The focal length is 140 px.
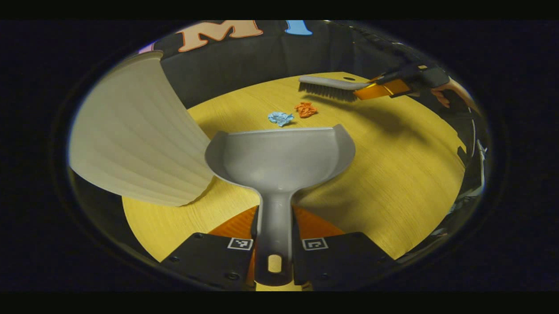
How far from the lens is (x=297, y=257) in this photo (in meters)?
0.056

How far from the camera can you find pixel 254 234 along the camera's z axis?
0.084 meters

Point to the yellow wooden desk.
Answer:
[394,174]

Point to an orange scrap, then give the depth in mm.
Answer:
(306, 110), 323 mm

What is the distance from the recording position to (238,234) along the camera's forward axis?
79 millimetres

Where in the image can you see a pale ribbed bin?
(136, 133)

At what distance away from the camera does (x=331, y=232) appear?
3.27 inches

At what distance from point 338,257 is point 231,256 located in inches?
2.19

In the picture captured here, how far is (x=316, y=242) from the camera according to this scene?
6.7 cm

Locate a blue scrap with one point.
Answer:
[281,118]

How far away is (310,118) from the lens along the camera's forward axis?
315 millimetres

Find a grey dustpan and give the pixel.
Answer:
[281, 157]

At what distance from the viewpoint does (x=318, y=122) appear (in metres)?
0.304

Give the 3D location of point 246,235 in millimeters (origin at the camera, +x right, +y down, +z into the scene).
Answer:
(-22, 60, 80)

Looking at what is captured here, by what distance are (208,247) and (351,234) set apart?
0.287 feet

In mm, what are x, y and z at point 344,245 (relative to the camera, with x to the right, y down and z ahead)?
(38, 58, 61)

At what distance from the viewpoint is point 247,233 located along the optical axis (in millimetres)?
83

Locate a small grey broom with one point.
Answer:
(331, 87)
